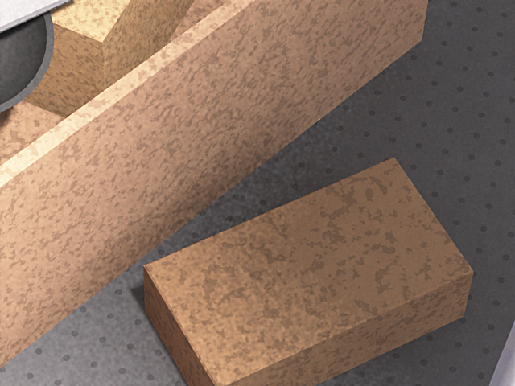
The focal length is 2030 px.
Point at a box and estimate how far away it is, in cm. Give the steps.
Location: (309, 285)
Edge pixels: (169, 351), (445, 231)
Apparent size = sqrt((445 - 169)^2 + (351 - 231)^2) = 301 px
Physical size ≈ 12.3 cm
Depth = focal length * physical size / apparent size = 2030 * 12.3 / 301 = 83.0 cm
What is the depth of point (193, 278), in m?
0.807
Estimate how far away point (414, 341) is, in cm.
83.7
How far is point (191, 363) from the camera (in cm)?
80.1
